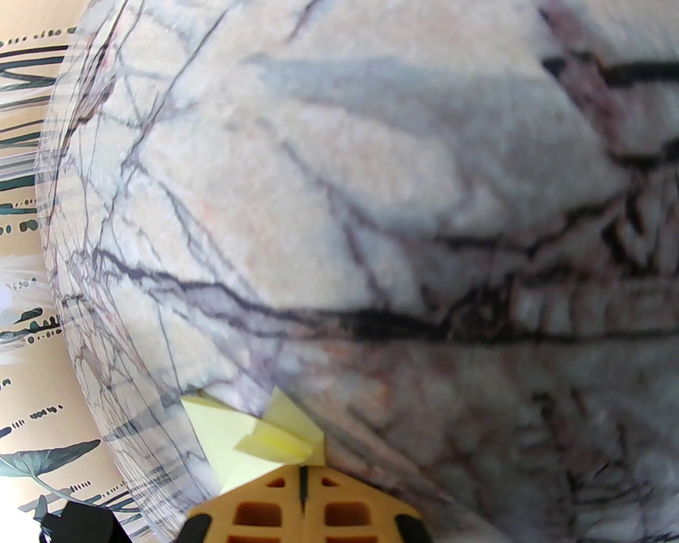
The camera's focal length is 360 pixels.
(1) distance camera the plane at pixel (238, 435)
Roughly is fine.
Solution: 0.11 m or so.
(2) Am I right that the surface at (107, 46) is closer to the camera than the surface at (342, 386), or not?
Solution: No.
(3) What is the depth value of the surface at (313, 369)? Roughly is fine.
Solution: That's 0.08 m.
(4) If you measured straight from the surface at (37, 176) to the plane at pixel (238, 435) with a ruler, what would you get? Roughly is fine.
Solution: Roughly 0.55 m in a straight line.
